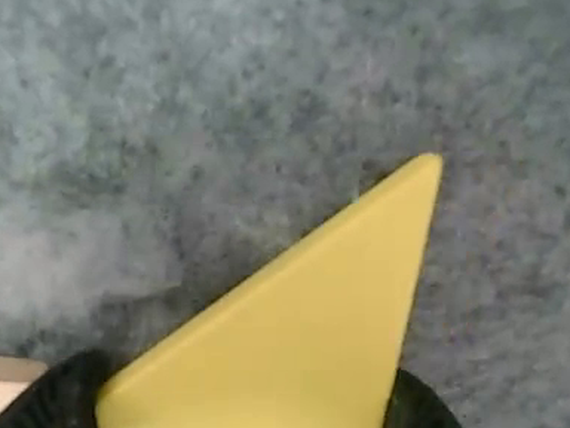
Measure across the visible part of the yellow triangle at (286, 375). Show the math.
Physical size ≈ 3.9 cm
Endpoints: (158, 346), (387, 399)
Size in the image = √((387 − 158)² + (399 − 346)²) = 235 px
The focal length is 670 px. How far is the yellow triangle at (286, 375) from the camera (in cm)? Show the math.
Distance from the camera = focal length × physical size ÷ size in the image = 670 × 3.9 ÷ 235 = 11.1 cm
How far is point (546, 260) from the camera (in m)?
0.112
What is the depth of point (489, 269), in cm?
11.3
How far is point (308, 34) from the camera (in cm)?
9.9
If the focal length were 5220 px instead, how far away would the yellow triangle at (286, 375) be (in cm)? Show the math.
Distance from the camera = focal length × physical size ÷ size in the image = 5220 × 3.9 ÷ 235 = 86.6 cm
